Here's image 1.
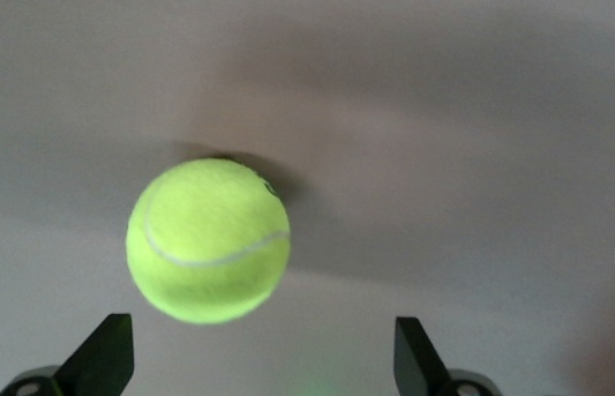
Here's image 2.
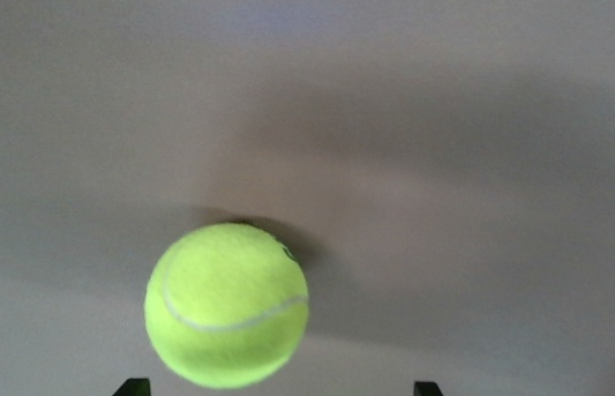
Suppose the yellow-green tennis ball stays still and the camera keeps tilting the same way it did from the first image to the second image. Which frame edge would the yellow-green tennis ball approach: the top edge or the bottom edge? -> The bottom edge.
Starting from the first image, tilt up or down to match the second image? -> Up.
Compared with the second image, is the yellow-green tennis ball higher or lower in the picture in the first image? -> Higher.
